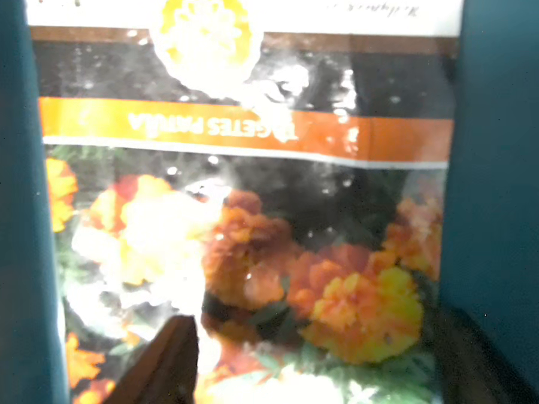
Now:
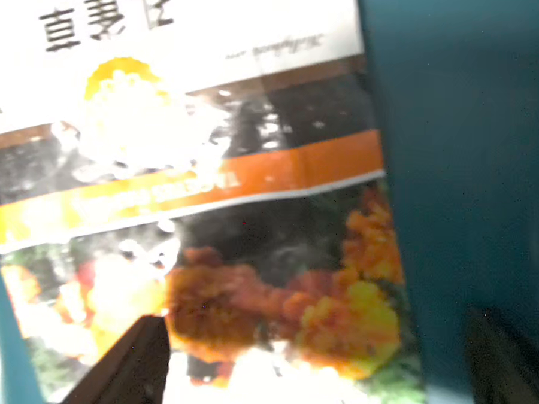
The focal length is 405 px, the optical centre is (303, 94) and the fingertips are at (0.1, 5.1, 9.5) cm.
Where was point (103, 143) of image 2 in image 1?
[172, 61]
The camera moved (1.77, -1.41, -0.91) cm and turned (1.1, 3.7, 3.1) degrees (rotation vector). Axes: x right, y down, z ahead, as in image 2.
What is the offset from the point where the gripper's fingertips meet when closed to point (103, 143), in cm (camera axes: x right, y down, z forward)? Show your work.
Same point in image 1: (172, 61)
Lens distortion: small
With the camera's turn undone = (172, 61) rotated by (-1.1, -3.7, -3.1) degrees = (141, 76)
Disparity in y = 76 - 143 = -67 px
Pixels from centre = 76 - 94 = -18 px
Depth = (focal length * move down - pixels from centre * move ahead) / disparity = (405 * (-1.41) - (-18) * (-0.91)) / (-67) = (-571.05 - 16.38) / (-67) = -587.43 / (-67) = 8.8 cm
Right of the camera = (x - centre x) * depth / focal length = (103 - 303) * 8.8 / 405 = -4.3 cm
Down from the camera = (y - centre y) * depth / focal length = (143 - 94) * 8.8 / 405 = 1.1 cm
From the fingertips = (right, down, depth) - fingertips = (-4.3, 1.1, 8.8) - (0.1, 5.1, 9.5) = (-4.4, -4.0, -0.7) cm
If I closed now, would that point be between the fingertips? no
